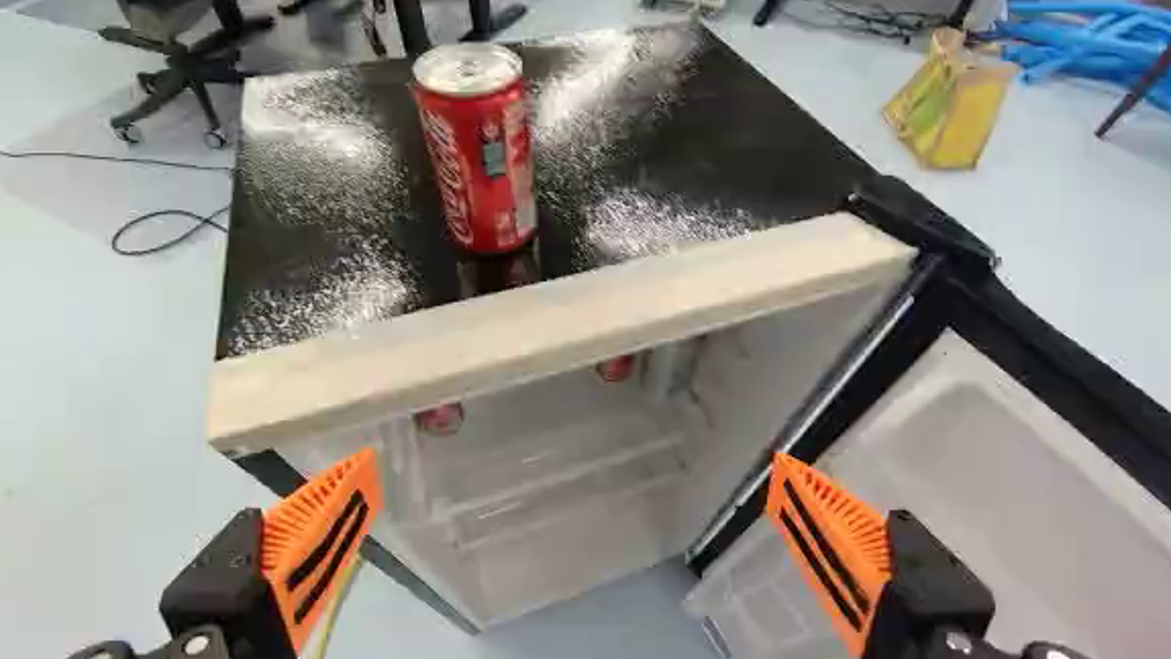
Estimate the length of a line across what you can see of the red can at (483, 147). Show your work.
Physical span ≈ 5.6 cm
Opposite edges: (431, 154), (530, 141)
Span in the image = √((530 − 431)² + (154 − 141)²) = 100 px
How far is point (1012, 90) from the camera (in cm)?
216.9
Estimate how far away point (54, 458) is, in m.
1.038
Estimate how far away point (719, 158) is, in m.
0.378
